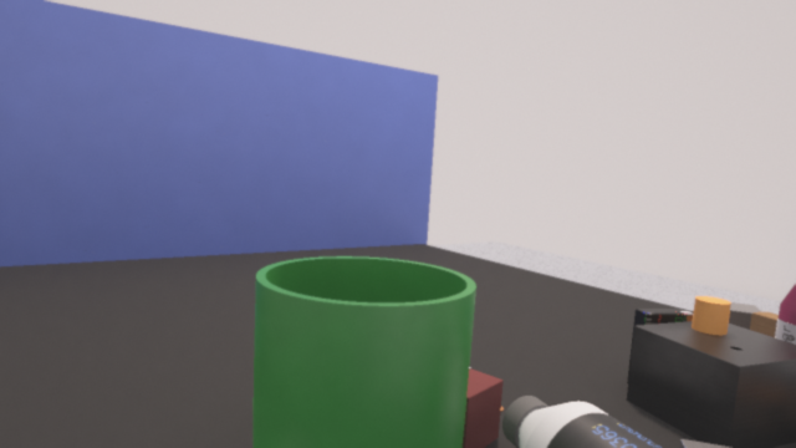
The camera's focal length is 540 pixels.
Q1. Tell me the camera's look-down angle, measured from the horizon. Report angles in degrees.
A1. 7°

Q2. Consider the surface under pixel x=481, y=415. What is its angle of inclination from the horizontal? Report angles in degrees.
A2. 90°

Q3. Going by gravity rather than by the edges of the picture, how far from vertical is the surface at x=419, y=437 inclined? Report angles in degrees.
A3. 1°

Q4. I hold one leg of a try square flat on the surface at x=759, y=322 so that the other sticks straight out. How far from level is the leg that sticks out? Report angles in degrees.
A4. 1°

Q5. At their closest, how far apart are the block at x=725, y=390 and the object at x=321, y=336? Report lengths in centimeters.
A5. 18 centimetres

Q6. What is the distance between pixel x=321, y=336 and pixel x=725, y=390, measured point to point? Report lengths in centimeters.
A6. 28 centimetres

